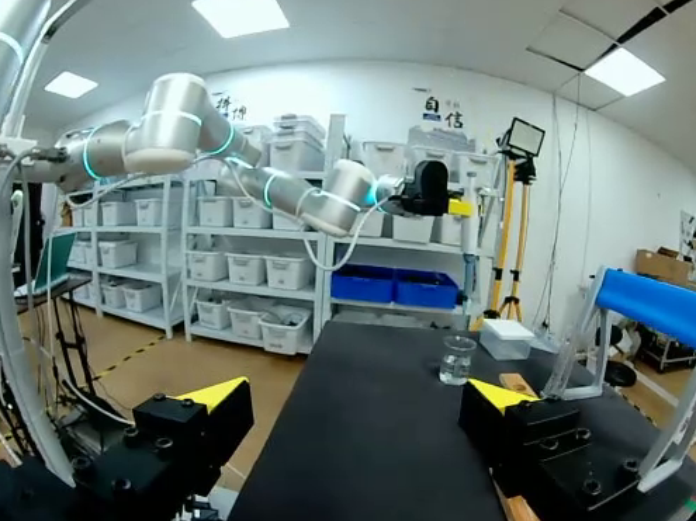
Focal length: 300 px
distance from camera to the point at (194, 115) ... 43.6 cm
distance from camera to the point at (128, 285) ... 240.9 cm
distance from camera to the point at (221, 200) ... 210.2 cm
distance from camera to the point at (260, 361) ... 202.8 cm
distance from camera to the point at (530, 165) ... 174.7 cm
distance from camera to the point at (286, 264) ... 204.0 cm
